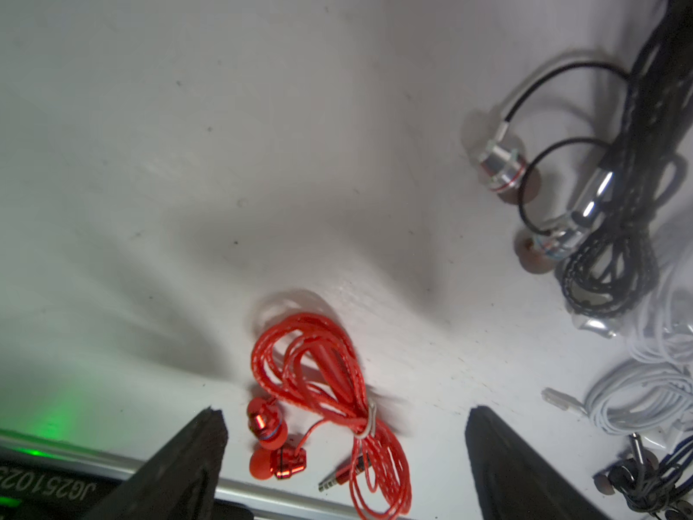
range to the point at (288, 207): 8 cm
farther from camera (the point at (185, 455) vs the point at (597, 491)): the point at (597, 491)
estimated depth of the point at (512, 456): 7 cm
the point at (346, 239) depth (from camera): 9 cm
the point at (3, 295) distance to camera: 8 cm
